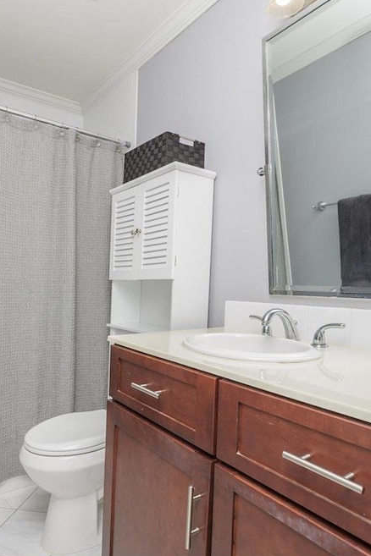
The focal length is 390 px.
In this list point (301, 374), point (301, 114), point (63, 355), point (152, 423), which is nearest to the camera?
point (301, 374)

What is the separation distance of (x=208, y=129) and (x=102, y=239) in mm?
848

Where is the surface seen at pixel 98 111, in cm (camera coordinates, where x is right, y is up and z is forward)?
(-60, 116, 271)

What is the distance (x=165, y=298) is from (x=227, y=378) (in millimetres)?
1234

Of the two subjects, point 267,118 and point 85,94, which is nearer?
point 267,118

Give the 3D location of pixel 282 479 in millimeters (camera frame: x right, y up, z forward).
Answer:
(163, -339, 654)

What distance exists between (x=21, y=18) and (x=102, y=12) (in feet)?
1.41

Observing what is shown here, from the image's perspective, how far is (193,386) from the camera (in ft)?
2.83

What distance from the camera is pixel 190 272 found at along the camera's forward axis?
5.37 feet

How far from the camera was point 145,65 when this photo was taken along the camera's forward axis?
223cm

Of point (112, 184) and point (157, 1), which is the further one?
point (112, 184)

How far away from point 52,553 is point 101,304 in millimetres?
1154

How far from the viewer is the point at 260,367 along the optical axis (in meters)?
0.82

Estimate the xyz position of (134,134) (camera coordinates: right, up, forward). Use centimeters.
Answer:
(-31, 86, 233)

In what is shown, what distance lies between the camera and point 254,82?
1.53 metres

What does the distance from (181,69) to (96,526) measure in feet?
6.83

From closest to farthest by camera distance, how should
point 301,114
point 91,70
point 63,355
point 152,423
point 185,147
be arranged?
point 152,423 → point 301,114 → point 185,147 → point 63,355 → point 91,70

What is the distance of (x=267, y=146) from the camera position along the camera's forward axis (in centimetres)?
141

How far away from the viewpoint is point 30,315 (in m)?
1.95

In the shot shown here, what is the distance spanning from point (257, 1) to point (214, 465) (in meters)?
1.66

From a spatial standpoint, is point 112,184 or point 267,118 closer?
point 267,118

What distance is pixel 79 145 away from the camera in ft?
7.03

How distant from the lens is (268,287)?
4.67 feet
